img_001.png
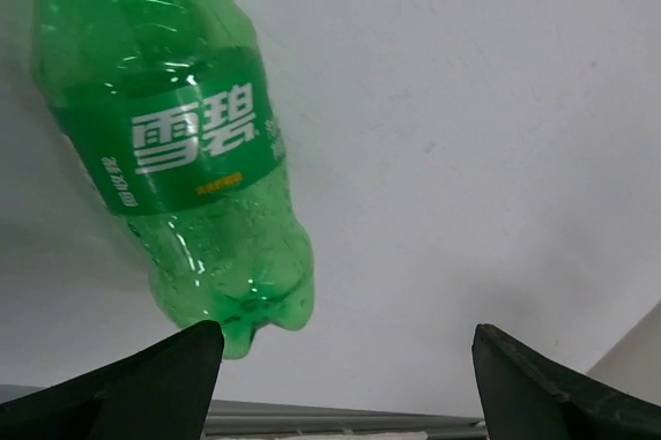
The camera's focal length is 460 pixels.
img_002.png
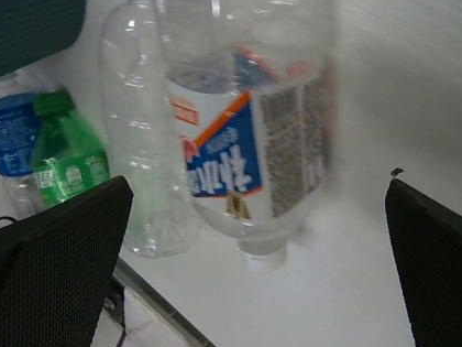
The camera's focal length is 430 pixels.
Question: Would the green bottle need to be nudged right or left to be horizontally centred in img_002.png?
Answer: Right.

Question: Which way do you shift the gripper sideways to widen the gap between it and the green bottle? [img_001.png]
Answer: Right.

